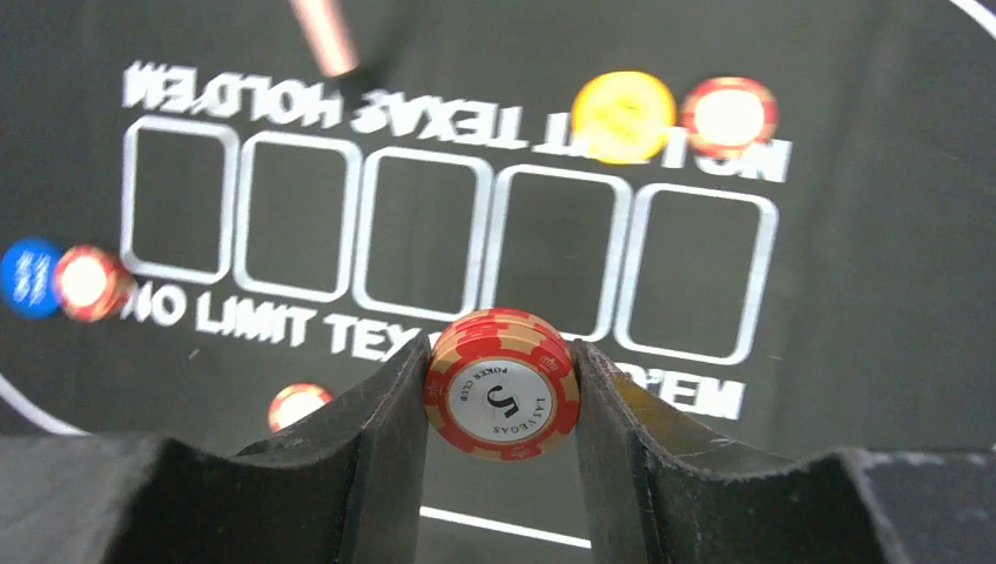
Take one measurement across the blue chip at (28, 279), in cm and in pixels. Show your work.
Actual span: about 5.2 cm
Opposite edges: (27, 317), (31, 239)
Span in the image = sqrt((31 - 27)^2 + (317 - 239)^2) = 78 px
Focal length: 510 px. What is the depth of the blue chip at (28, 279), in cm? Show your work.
Depth = focal length * actual span / span in the image = 510 * 5.2 / 78 = 34.0 cm
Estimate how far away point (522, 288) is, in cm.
29.5
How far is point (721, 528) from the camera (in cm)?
5.1
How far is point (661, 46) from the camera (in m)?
0.271
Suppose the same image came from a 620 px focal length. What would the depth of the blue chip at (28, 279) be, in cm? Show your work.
Depth = focal length * actual span / span in the image = 620 * 5.2 / 78 = 41.3 cm
